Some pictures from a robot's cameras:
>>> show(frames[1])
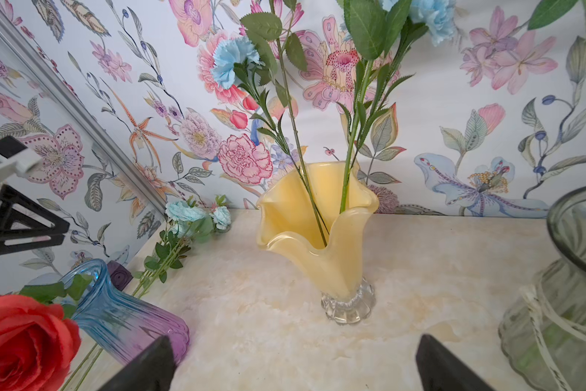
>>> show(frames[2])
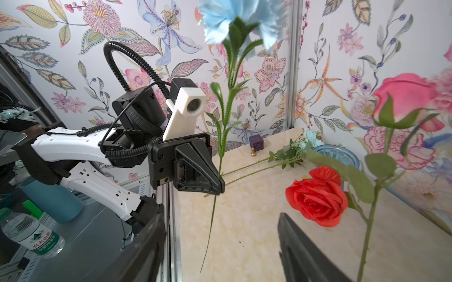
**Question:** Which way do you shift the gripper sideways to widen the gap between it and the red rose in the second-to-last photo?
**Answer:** right

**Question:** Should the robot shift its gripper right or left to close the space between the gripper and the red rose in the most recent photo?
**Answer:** right

